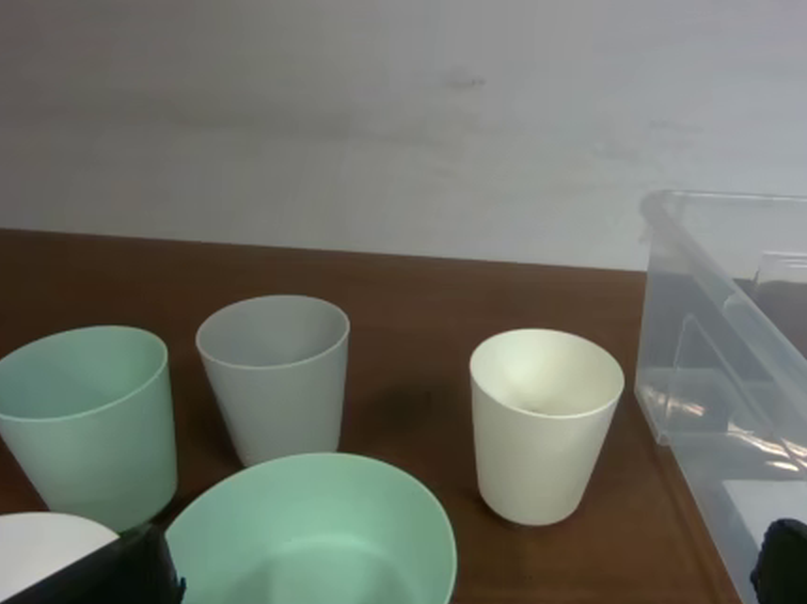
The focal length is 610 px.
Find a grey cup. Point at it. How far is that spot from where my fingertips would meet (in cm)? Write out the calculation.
Where the fingertips would meet: at (468, 557), depth ~ 9.5 cm
Grey cup: at (273, 337), depth ~ 35.8 cm
Forward = object depth - fingertip depth = 35.8 - 9.5 = 26.3 cm
Right of the fingertips ~ -11.6 cm
Down from the fingertips ~ -3.6 cm
Distance = sqrt(forward**2 + right**2 + down**2) = sqrt(26.3**2 + (-11.6)**2 + (-3.6)**2) = 29.0 cm
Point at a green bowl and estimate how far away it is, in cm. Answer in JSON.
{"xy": [311, 544], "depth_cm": 30.1}
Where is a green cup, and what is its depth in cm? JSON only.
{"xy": [78, 392], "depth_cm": 31.5}
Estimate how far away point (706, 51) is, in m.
0.52
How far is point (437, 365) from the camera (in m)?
0.46
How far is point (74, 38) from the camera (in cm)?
54.3
